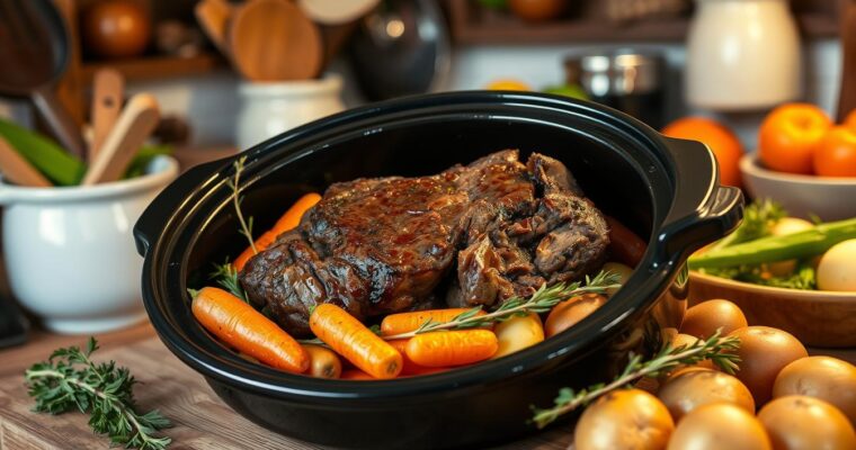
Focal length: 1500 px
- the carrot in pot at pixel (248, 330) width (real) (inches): 1
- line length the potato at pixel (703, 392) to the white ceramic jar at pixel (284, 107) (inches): 38
